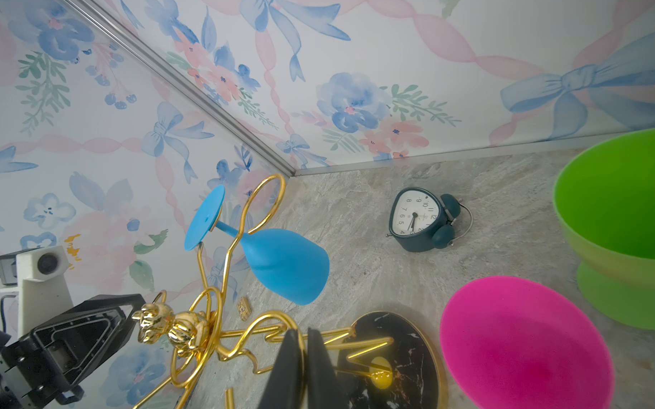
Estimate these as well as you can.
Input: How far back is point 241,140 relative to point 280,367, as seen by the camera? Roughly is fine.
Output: 679 millimeters
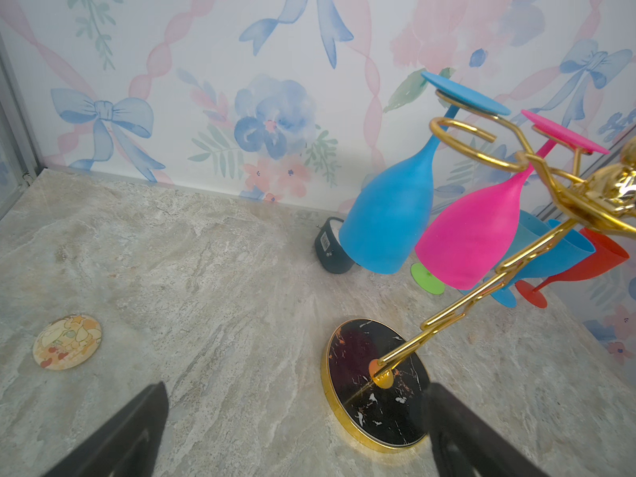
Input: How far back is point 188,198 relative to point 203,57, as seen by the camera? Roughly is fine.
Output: 75 millimeters
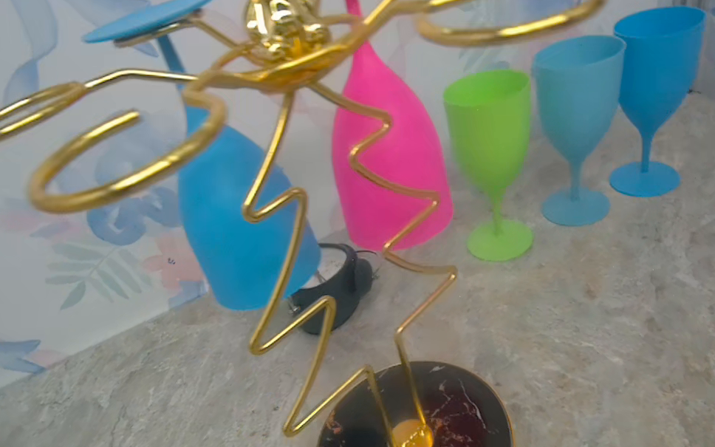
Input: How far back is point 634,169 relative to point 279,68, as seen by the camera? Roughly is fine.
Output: 392 millimeters
